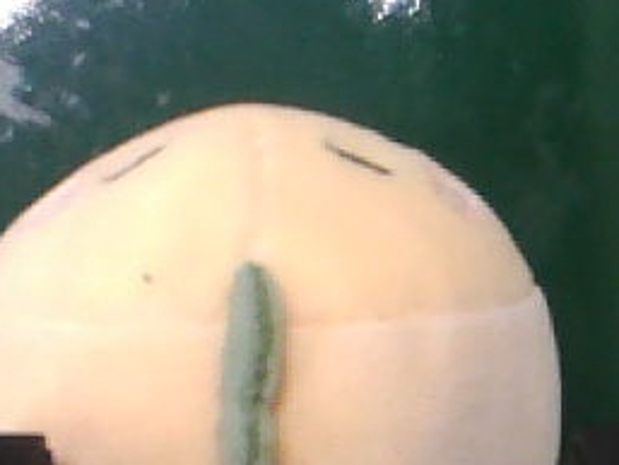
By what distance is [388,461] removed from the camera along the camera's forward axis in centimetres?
12.3

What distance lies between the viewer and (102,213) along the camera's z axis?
0.421 ft

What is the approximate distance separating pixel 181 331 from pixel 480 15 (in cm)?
10.5

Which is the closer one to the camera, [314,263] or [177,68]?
[314,263]

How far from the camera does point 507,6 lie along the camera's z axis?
0.203m

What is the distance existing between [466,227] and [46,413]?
51 millimetres

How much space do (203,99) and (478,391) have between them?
0.296 feet

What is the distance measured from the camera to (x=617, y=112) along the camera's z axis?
0.653 ft

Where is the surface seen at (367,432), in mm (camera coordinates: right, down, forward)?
(6, 20, 122)

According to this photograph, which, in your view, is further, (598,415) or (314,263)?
(598,415)

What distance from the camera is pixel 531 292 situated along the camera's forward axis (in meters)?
0.143

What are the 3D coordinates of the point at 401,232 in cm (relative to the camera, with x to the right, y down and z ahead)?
(1.0, 0.0, 13.0)

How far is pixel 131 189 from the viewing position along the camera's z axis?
12.9cm

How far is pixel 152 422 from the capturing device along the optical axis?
11.9cm

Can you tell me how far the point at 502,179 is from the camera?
198 millimetres

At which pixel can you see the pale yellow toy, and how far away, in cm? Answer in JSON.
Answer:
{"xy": [364, 333], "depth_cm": 12.3}

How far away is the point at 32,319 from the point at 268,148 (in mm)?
31
